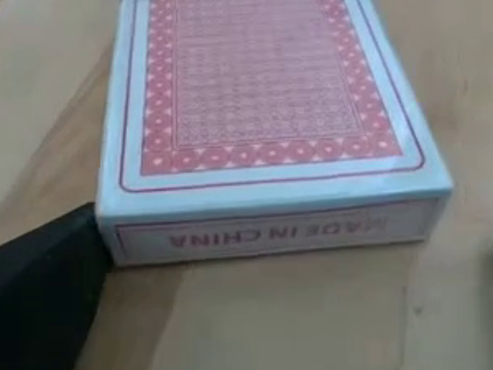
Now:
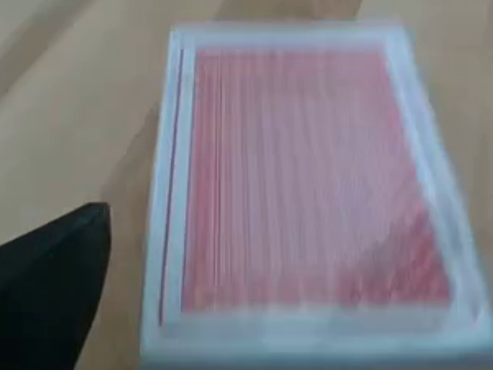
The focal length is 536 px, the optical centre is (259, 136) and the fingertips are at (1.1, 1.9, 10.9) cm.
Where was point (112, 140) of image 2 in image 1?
[65, 74]
